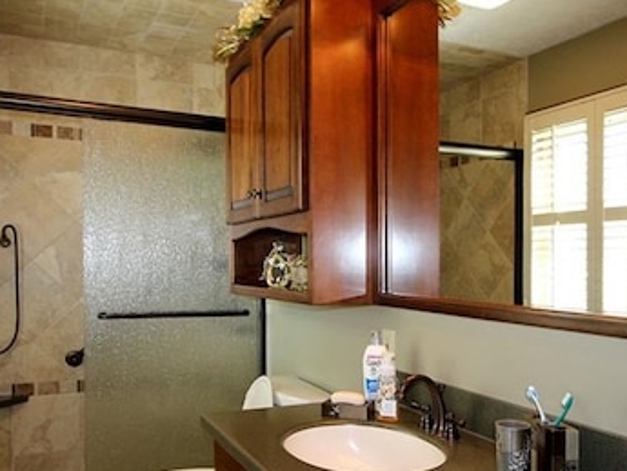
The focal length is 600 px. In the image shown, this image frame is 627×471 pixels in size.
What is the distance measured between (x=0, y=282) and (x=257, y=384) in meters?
1.70

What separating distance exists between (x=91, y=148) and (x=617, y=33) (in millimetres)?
2236

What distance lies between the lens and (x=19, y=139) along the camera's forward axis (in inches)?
130

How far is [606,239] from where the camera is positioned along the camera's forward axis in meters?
1.22

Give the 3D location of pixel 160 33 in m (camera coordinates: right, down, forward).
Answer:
(-0.81, -1.05, 3.26)

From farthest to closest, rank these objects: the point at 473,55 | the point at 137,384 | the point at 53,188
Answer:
the point at 53,188 → the point at 137,384 → the point at 473,55

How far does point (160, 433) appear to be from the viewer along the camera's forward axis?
278 cm

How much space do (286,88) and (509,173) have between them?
0.82 metres

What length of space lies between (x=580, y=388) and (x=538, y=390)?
115 mm

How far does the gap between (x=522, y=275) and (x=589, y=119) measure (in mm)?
364

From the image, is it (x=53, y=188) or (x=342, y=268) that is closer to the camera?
(x=342, y=268)

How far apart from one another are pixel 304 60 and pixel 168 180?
1248mm

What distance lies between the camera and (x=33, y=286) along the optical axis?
3.30m

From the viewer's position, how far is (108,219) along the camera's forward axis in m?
2.81

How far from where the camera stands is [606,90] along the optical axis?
4.07 feet

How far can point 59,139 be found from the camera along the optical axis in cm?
340

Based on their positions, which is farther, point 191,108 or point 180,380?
point 191,108

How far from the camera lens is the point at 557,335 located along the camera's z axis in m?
1.30

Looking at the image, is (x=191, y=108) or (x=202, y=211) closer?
(x=202, y=211)

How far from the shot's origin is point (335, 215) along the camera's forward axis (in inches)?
73.9

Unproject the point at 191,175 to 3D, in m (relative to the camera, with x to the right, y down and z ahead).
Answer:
(-0.59, -0.28, 2.96)

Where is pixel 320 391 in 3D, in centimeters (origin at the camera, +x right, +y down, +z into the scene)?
(3, 58, 221)

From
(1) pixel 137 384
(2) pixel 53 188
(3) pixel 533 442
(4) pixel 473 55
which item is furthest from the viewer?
(2) pixel 53 188
